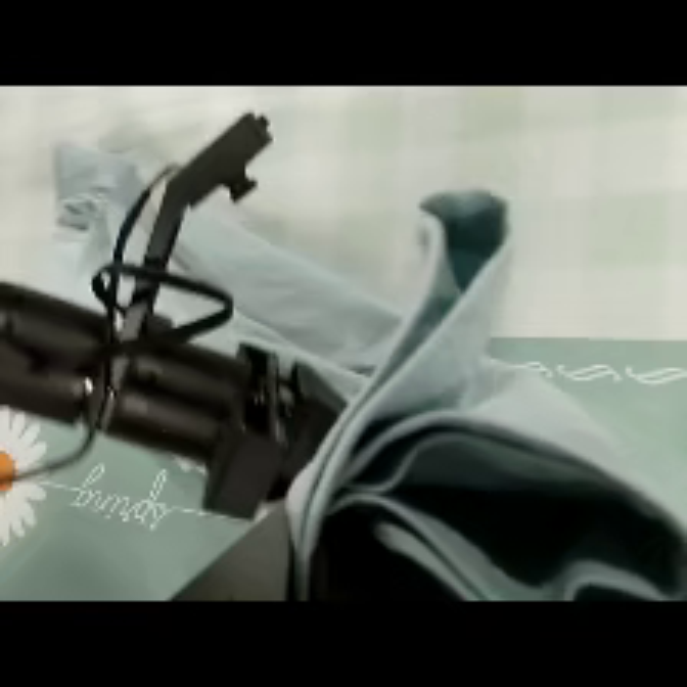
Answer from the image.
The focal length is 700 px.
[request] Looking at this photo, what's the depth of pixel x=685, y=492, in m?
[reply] 0.355 m.
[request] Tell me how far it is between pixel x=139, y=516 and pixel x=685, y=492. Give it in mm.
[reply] 365 mm.
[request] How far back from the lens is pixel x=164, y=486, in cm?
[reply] 52.4 cm.
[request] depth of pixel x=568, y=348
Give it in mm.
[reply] 389 mm.
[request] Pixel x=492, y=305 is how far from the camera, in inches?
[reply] 16.1 in.
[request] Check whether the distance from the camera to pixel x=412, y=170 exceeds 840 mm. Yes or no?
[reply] No.
